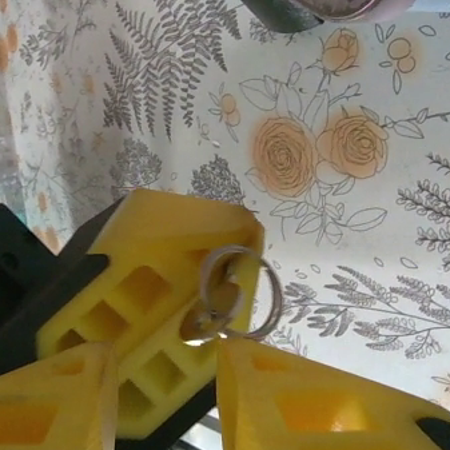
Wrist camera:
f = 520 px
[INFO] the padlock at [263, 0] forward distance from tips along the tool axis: 15 centimeters
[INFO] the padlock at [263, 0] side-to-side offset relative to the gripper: right: 4 centimeters
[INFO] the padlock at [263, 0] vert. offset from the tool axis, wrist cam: up: 4 centimeters
